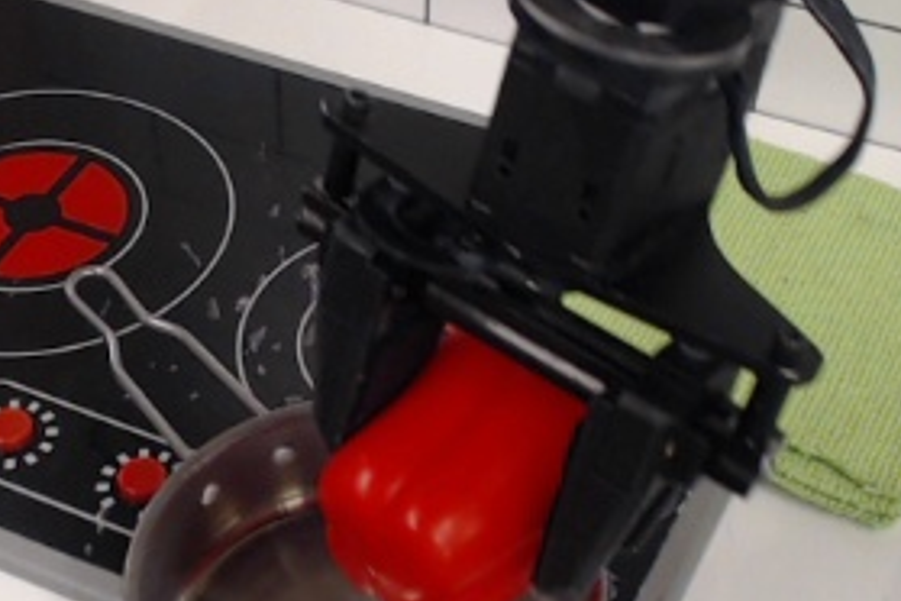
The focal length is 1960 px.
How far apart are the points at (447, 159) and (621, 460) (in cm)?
6.3
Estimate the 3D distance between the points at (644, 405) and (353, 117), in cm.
7.7
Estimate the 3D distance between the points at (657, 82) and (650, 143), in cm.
1.2
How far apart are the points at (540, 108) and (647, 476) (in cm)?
6.6
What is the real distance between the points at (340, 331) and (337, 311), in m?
0.004
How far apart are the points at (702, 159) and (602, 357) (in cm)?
3.9
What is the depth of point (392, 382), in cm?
39.0
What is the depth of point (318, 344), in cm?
37.7
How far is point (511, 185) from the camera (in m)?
0.337
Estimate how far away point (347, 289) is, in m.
0.366
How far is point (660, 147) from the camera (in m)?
0.325
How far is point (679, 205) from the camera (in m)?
0.350
